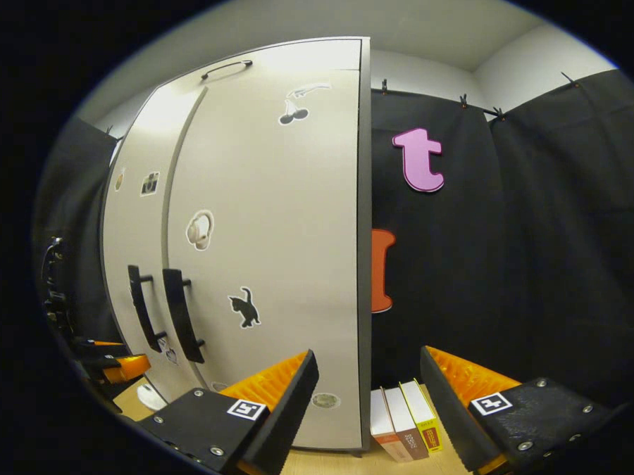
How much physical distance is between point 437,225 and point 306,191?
1.878 ft

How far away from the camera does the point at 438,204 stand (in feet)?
2.156

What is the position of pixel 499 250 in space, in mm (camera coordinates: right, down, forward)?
(646, 49, 604)

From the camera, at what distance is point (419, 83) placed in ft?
3.224

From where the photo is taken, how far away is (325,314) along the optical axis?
0.247 m

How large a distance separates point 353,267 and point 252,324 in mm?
148

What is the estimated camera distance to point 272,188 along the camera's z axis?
250 millimetres

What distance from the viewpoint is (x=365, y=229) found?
0.801 ft

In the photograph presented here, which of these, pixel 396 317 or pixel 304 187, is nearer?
pixel 304 187

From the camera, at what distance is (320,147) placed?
0.814 feet

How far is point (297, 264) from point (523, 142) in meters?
0.984

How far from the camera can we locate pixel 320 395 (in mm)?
249

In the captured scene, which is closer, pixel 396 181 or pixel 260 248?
pixel 260 248

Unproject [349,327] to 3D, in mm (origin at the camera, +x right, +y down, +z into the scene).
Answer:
(35, 123, 246)

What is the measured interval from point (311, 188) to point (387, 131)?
0.644 m

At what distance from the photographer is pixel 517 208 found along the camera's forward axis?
1.879 ft

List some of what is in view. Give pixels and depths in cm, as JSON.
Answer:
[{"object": "tall cream two-door shoe cabinet", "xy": [264, 233], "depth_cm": 25.0}]
